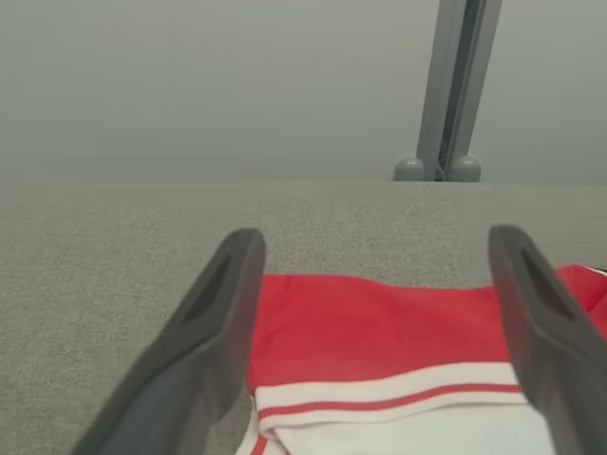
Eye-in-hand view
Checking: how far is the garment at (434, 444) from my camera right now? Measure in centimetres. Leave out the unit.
19.7

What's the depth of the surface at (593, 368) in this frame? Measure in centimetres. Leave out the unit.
6.9

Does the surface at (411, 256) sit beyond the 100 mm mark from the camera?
yep

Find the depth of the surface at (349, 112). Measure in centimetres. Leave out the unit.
68.5

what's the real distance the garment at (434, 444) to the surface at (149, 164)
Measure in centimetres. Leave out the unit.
60.3

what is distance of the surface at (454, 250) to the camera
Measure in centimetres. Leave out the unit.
34.6

